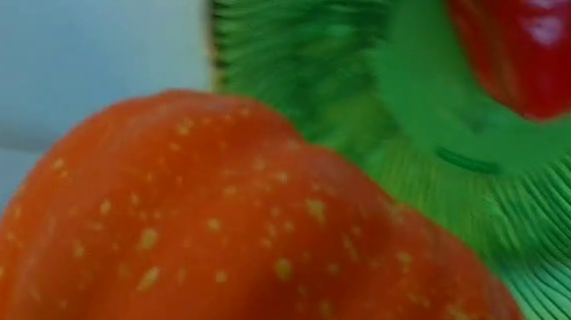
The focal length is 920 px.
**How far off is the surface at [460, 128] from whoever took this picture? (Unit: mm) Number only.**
363

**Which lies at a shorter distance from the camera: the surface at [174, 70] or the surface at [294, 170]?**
surface at [294, 170]

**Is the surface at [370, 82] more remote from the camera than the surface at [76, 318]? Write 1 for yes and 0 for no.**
1

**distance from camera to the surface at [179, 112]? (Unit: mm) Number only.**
117

